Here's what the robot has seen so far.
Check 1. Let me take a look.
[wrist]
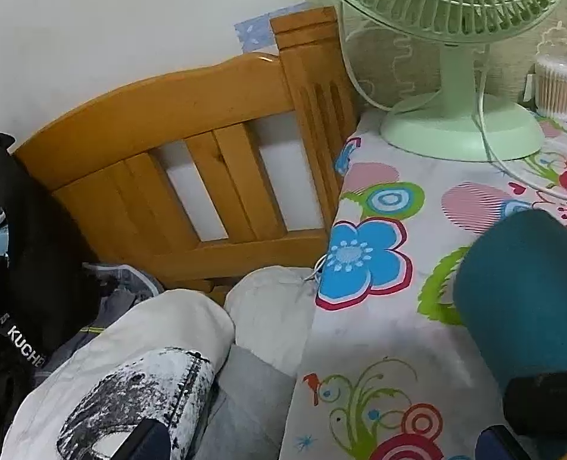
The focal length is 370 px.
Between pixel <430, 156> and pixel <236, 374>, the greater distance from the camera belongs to pixel <236, 374>.
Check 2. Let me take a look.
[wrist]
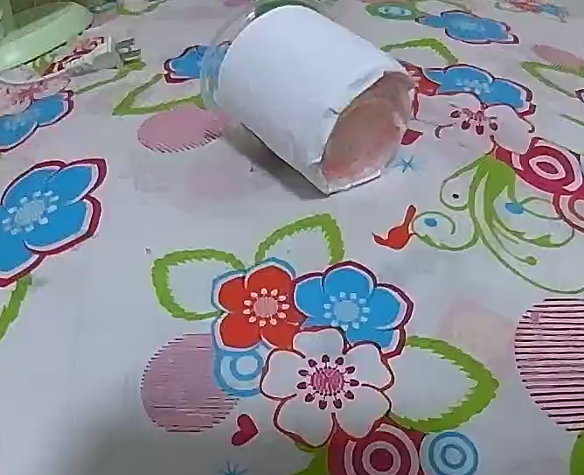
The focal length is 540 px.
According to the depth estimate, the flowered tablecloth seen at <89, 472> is 14.4 centimetres from the camera.
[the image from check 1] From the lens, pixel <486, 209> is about 22.7 centimetres away.
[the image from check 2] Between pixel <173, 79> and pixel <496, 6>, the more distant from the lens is pixel <496, 6>.
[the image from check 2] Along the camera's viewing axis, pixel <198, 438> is 15.1 centimetres out.
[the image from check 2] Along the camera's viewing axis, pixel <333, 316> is 18.4 centimetres out.
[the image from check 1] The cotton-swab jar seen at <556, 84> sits 31.8 centimetres from the camera.
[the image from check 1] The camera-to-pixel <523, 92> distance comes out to 37.5 centimetres.
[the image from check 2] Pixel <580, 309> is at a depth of 18.1 centimetres.
